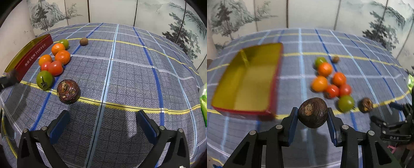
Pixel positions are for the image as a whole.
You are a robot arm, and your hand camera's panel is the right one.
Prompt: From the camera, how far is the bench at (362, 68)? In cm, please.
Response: About 30 cm from the camera.

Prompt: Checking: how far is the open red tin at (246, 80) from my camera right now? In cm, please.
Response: Its depth is about 22 cm.

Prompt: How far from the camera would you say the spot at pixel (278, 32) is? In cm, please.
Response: Around 46 cm.

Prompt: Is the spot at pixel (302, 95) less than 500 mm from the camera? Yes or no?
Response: Yes.

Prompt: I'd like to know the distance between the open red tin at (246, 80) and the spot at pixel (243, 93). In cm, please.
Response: About 5 cm, straight-line.

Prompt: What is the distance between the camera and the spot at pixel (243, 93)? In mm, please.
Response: It's roughly 194 mm from the lens.

